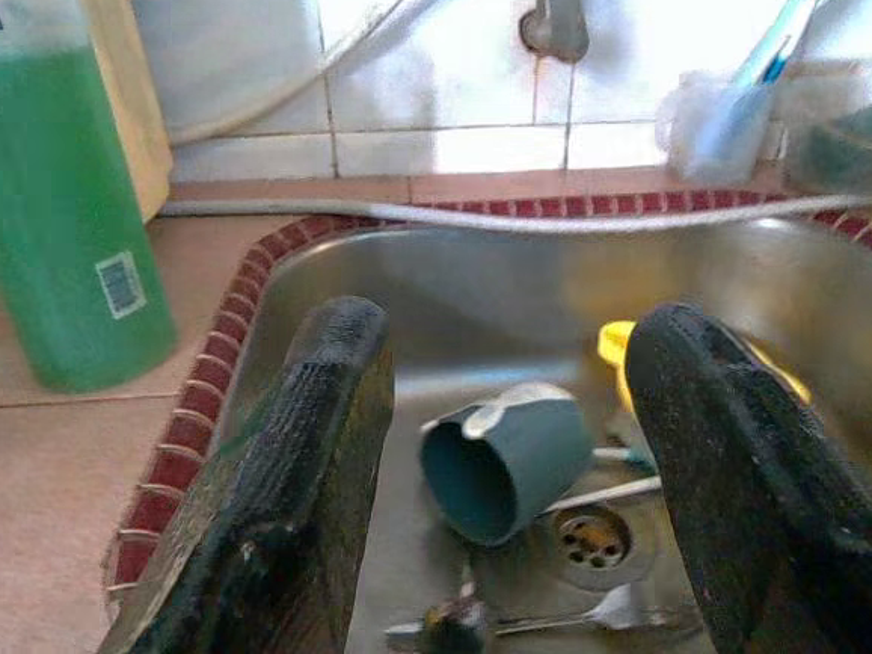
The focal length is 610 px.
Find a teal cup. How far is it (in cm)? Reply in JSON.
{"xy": [507, 467], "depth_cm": 34.5}
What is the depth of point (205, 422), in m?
0.256
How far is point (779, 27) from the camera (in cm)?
42.3
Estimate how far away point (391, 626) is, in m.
0.340
